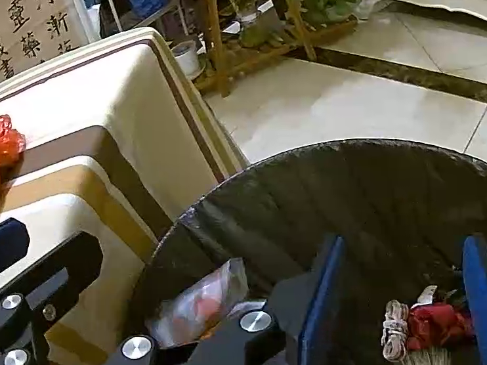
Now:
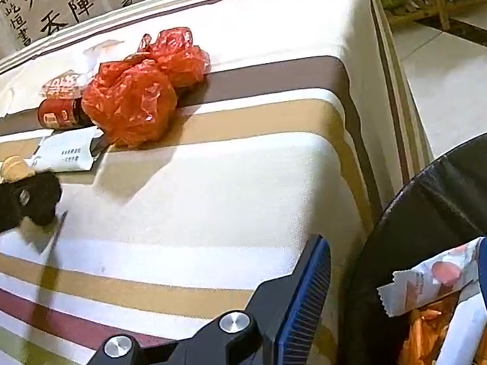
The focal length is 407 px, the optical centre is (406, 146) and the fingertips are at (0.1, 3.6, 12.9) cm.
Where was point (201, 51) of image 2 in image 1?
[17, 134]
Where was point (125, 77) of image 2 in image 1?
out of view
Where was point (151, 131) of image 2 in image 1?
out of view
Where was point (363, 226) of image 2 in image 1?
[141, 266]
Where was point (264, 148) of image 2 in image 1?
[41, 209]
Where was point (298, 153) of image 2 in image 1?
[57, 211]
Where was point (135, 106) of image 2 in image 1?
out of view
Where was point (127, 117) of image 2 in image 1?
out of view
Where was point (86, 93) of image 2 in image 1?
out of view
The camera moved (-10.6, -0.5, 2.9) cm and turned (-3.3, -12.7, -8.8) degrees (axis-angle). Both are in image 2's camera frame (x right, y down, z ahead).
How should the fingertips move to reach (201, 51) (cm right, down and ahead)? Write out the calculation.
In image 1: (17, 134)
Lens distortion: too large to triangulate
Depth by eye ≈ 21.7 cm
Right of the camera ≈ -12.3 cm
Down from the camera ≈ -5.7 cm
Offset = (right, down, depth) − fingertips = (-12.3, -5.7, 21.7) − (0.1, 3.6, 12.9) = (-12.4, -9.3, 8.8) cm
If I closed now, would that point be between the fingertips? no
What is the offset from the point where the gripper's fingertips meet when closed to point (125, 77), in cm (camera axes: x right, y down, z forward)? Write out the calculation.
In image 1: out of view, so can't triangulate
Depth by eye ≈ 16.4 cm
Right of the camera ≈ -14.0 cm
Down from the camera ≈ -3.4 cm
Offset = (right, down, depth) − fingertips = (-14.0, -3.4, 16.4) − (0.1, 3.6, 12.9) = (-14.1, -7.0, 3.5) cm
If I closed now, would that point be between the fingertips? no
